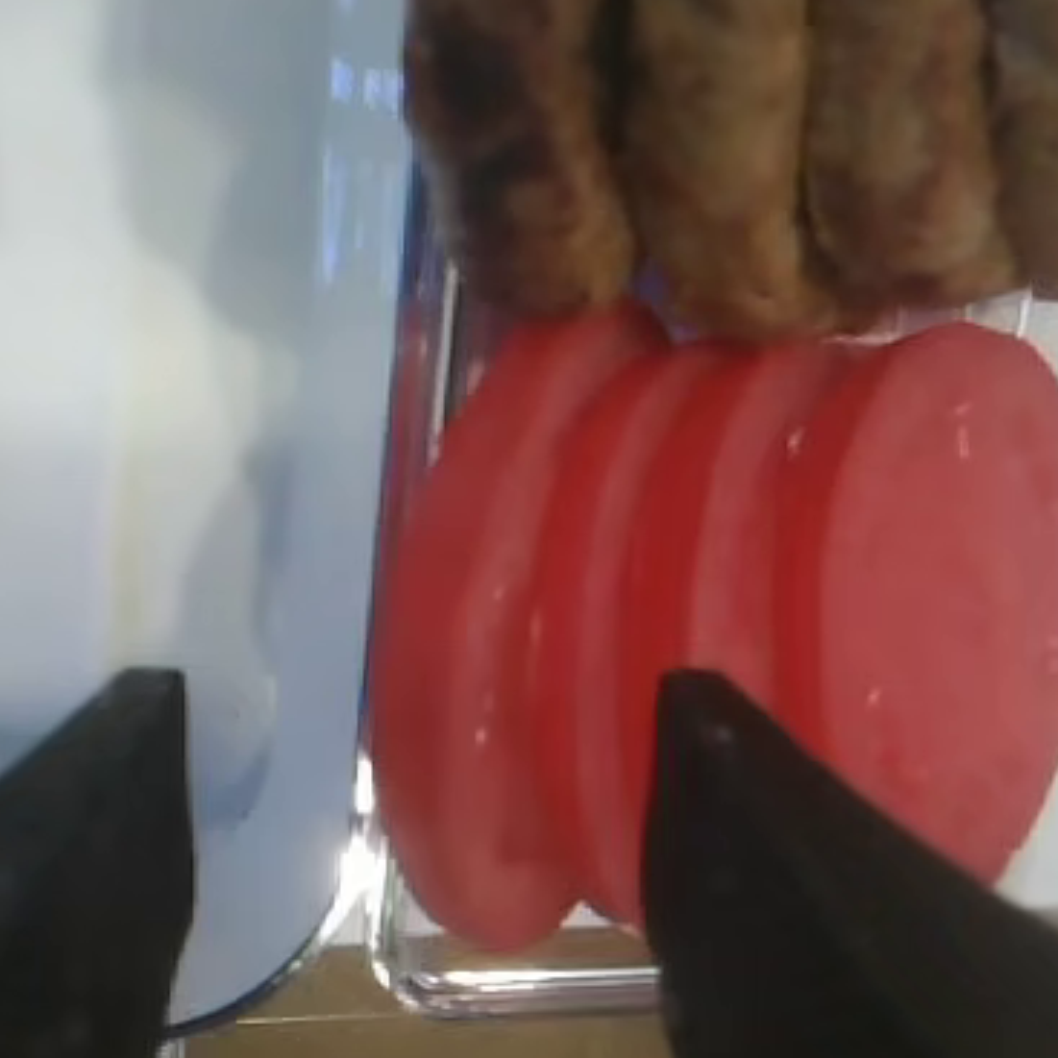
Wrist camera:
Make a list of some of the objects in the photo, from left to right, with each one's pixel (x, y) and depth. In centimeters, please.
red tomato slice: [465, 823]; 15.3 cm
red tomato slice: [575, 661]; 15.2 cm
red tomato slice: [701, 549]; 15.9 cm

